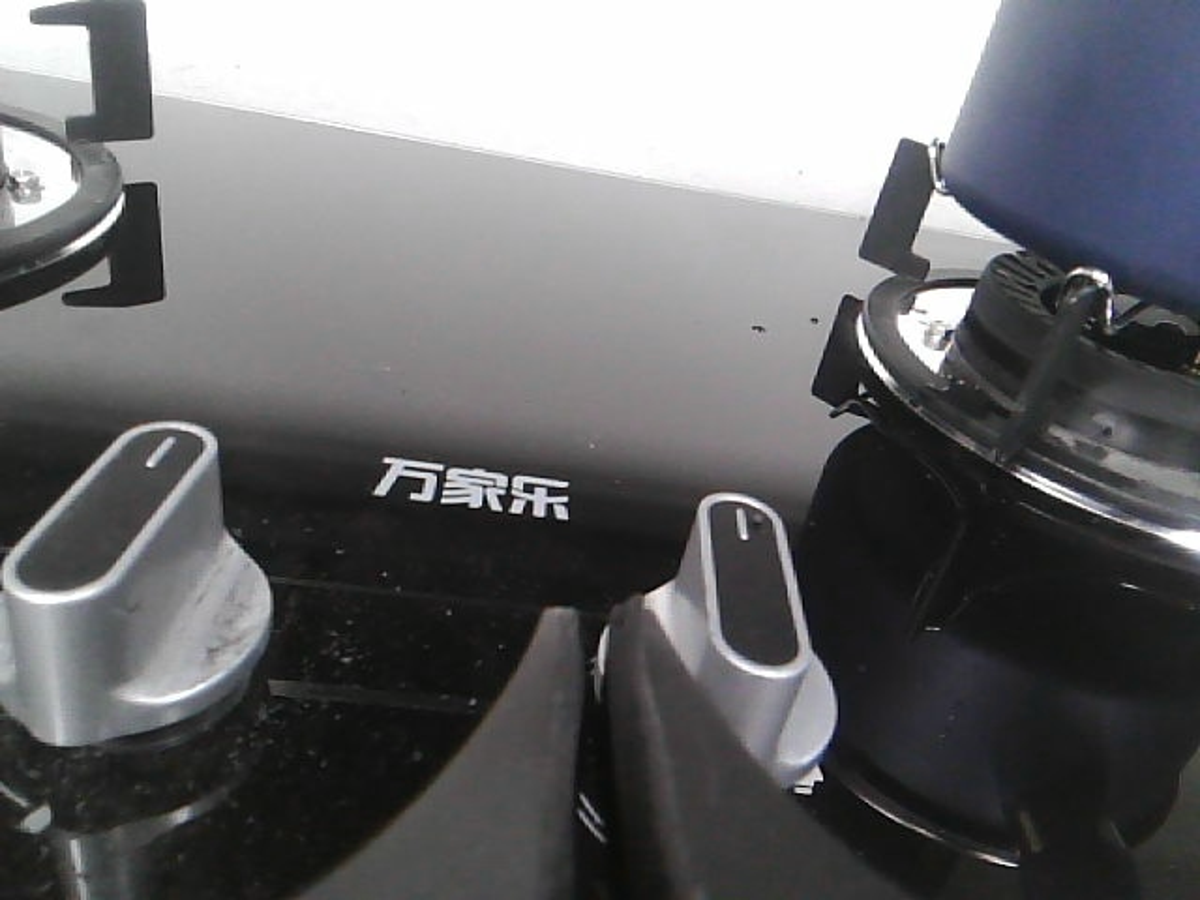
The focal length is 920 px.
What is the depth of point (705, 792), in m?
0.075
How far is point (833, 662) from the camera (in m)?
0.200
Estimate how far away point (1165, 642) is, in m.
0.226
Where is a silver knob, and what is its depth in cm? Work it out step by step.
Pixel: (135, 610)
Edge pixels: (75, 482), (164, 724)
Size in the image = sqrt((164 - 75)^2 + (724 - 482)^2) = 258 px
Actual size ≈ 3.9 cm
Depth = focal length * actual size / size in the image = 920 * 3.9 / 258 = 13.9 cm
